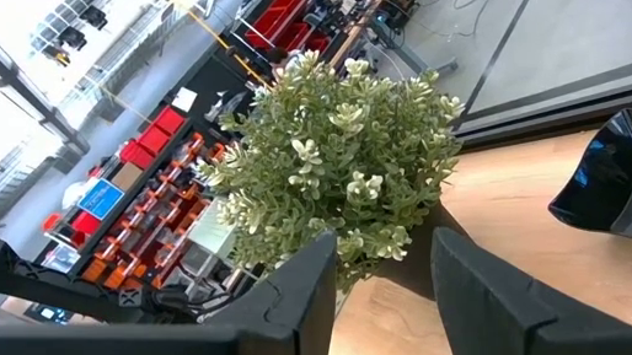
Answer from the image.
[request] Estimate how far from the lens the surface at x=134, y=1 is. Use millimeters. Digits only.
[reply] 3578
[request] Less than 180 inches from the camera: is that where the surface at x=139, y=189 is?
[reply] yes
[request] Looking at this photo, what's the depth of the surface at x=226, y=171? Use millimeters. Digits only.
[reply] 284
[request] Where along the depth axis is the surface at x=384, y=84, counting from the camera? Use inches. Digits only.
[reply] 11.0
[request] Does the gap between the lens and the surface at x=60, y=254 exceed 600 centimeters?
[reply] no
